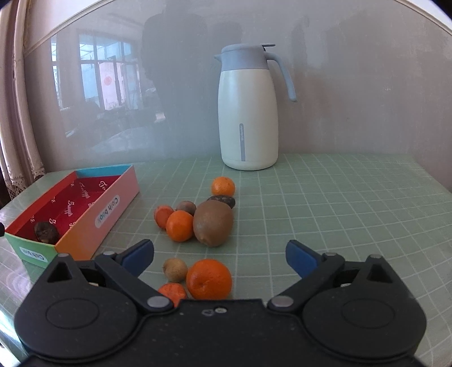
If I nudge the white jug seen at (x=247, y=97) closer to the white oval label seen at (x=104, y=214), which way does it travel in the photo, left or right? Left
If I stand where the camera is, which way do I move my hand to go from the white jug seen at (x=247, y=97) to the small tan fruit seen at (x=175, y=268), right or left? Left
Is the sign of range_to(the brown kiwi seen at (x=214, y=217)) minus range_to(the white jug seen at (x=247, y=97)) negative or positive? Negative
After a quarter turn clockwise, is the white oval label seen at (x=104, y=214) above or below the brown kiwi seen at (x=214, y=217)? Above
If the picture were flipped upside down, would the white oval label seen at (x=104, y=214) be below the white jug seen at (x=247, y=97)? No
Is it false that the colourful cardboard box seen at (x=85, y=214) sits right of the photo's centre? Yes
